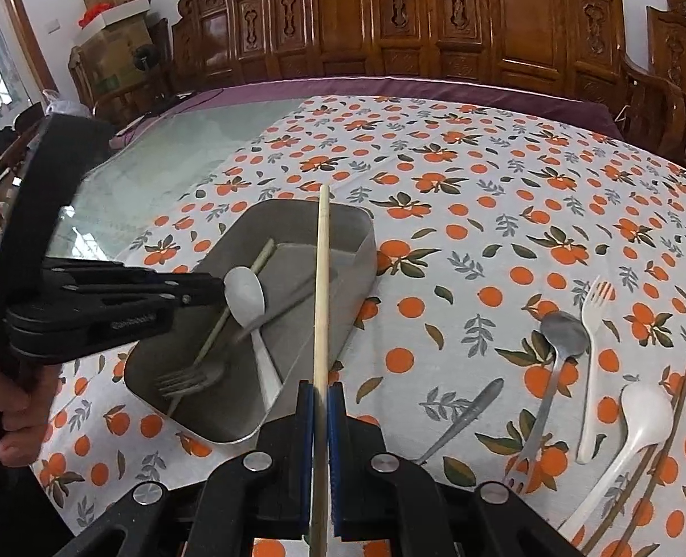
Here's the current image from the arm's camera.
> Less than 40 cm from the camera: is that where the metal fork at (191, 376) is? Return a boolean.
true
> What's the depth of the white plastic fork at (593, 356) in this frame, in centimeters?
Its depth is about 21.3 cm.
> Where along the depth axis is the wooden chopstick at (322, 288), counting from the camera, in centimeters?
The wooden chopstick at (322, 288) sits about 14.7 cm away.
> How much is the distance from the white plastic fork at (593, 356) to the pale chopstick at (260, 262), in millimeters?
The distance is about 303 mm.
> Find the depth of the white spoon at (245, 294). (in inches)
It's about 11.3 in away.
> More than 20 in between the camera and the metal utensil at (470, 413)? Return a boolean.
false
